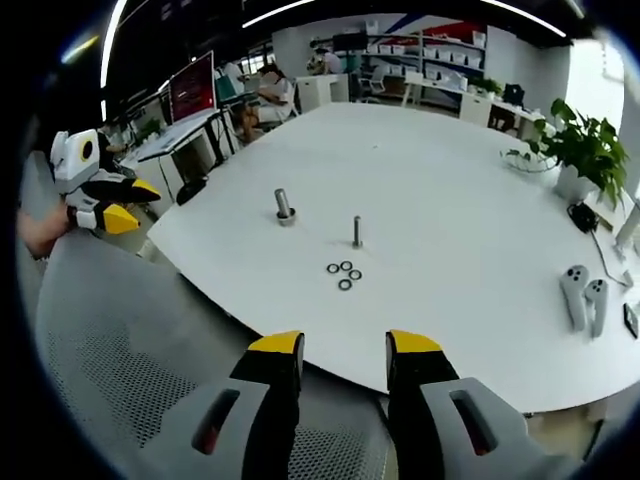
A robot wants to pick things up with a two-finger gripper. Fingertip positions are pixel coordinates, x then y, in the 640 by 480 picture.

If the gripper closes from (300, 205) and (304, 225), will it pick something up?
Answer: No

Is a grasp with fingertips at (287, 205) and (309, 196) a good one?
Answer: No

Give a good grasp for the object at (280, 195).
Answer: [[271, 209], [293, 199]]

